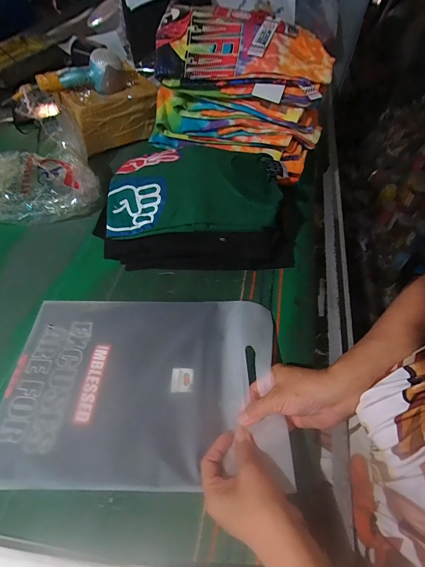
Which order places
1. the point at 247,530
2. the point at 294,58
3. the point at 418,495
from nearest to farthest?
the point at 418,495 < the point at 247,530 < the point at 294,58

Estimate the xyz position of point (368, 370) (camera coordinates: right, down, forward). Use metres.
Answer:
(0.167, 0.093, 0.302)

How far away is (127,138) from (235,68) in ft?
1.165

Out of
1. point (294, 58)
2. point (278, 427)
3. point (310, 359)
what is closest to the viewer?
point (278, 427)

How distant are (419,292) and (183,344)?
0.296m

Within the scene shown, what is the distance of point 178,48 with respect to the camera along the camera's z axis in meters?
0.477

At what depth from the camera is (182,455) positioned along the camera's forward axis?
0.324 m

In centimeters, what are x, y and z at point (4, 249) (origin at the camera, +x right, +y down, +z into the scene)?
(-38.1, -6.2, 51.7)

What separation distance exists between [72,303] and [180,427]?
0.849ft

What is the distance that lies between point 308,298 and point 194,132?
0.384 m

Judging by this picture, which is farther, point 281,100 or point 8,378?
point 281,100

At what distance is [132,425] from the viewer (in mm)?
344

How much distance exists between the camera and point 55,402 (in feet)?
1.192

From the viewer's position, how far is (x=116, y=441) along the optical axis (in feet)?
1.105

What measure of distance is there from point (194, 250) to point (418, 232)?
141.0cm

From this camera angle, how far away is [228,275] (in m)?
0.493

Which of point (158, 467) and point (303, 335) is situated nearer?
point (158, 467)

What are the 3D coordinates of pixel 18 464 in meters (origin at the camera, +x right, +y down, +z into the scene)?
(-0.224, 0.209, 0.327)

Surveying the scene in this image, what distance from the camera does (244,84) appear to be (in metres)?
0.472

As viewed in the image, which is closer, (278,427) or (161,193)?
(278,427)

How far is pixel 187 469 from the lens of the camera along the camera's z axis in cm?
31.7

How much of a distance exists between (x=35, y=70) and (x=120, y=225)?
0.916 m

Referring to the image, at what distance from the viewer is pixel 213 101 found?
508mm
